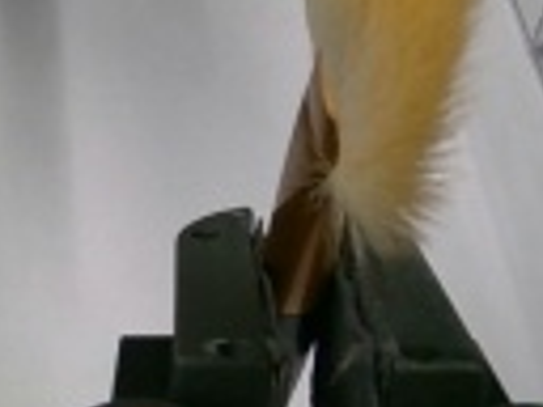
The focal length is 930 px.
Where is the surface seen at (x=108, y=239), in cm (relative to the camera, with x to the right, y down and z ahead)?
(-5.4, 1.2, 30.1)

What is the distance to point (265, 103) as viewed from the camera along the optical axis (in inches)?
12.77

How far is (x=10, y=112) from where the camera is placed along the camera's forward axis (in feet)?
1.064

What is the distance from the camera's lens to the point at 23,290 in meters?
0.293

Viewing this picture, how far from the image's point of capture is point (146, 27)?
34.0 cm

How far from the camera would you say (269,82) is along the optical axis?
32.9 centimetres

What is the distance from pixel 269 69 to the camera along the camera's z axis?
0.331 metres

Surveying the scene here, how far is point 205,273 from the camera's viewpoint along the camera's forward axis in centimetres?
9.6

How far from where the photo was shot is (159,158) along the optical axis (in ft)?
1.033

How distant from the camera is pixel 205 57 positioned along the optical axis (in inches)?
13.15
